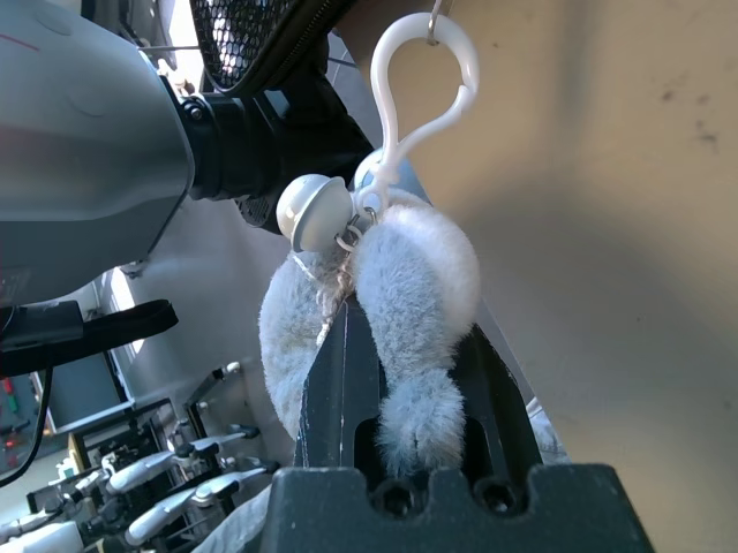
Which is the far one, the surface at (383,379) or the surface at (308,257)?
surface at (308,257)
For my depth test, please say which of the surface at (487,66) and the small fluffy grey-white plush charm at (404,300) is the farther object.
surface at (487,66)
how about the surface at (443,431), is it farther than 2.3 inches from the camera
yep
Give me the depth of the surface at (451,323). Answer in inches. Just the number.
3.7
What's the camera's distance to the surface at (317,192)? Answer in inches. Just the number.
4.3
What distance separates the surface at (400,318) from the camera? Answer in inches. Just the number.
3.7
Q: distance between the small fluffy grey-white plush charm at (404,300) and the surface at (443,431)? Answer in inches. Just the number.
1.1
